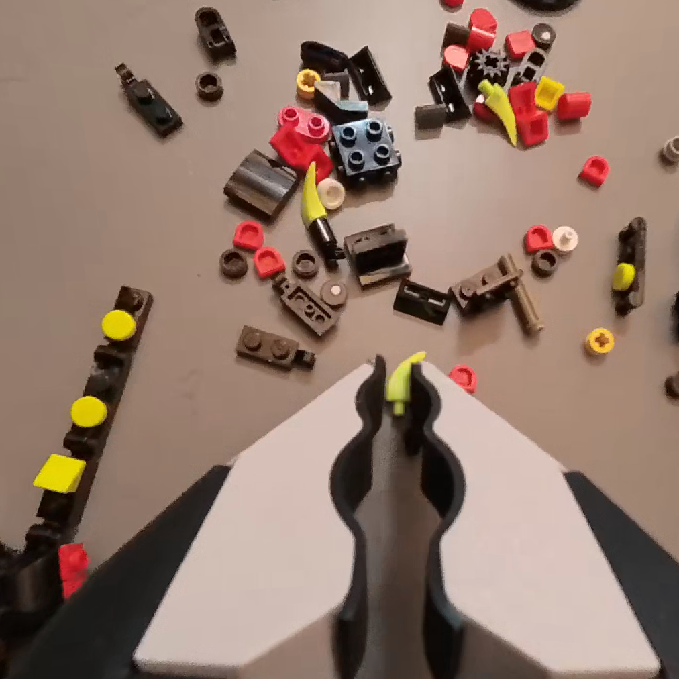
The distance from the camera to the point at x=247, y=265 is 166 millimeters.
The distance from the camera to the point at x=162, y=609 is 69 millimeters.
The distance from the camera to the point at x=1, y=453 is 152 millimeters.
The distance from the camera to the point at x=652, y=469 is 146 millimeters.
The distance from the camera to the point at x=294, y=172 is 174 millimeters.
